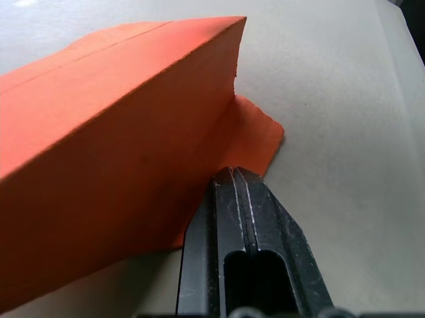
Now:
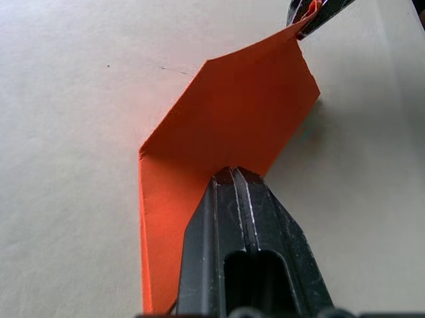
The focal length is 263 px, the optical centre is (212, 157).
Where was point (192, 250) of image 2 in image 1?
on the gripper
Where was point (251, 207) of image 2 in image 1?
on the gripper
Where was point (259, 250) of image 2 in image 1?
on the gripper
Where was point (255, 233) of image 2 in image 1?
on the gripper
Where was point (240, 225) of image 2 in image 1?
on the gripper
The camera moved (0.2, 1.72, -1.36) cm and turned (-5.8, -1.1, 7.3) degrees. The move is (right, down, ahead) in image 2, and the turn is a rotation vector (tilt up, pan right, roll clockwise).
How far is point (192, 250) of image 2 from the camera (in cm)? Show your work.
In image 1: it moves with the camera, so can't triangulate
Depth by eye ≈ 6.1 cm
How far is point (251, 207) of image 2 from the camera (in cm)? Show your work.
In image 1: it moves with the camera, so can't triangulate
Depth by eye ≈ 6.6 cm
